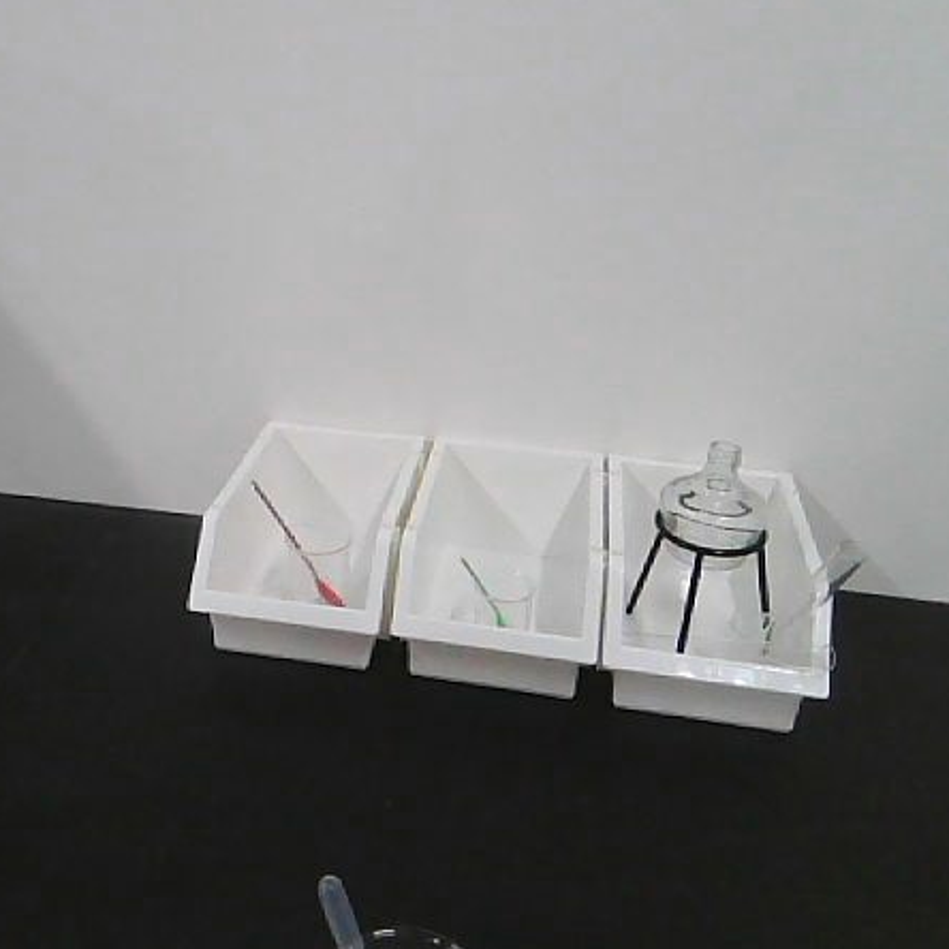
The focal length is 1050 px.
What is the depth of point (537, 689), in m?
0.814
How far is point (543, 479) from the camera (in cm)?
95.8
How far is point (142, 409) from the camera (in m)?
1.039
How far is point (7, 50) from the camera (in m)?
0.933
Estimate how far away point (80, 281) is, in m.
0.994
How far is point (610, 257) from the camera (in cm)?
87.8
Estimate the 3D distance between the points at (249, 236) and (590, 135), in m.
0.307
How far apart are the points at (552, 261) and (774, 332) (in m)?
0.195
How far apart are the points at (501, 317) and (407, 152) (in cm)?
16.2
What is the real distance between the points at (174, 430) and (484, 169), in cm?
39.2
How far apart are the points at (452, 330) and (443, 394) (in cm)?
6.2
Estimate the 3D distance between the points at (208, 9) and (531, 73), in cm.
27.3
